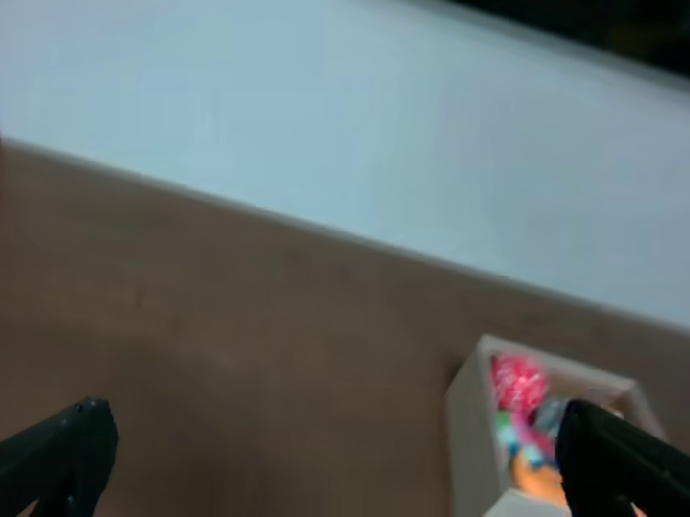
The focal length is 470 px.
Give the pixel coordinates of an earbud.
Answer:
This image doesn't seem to have an earbud in it.
Which one is farther, camera-wise: the spot at pixel (321, 125) or the spot at pixel (515, 359)?
Answer:
The spot at pixel (321, 125)
Determine the distance from the spot at pixel (651, 262) to the spot at pixel (551, 233).
Answer:
187 millimetres
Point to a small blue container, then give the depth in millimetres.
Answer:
I don't see a small blue container.
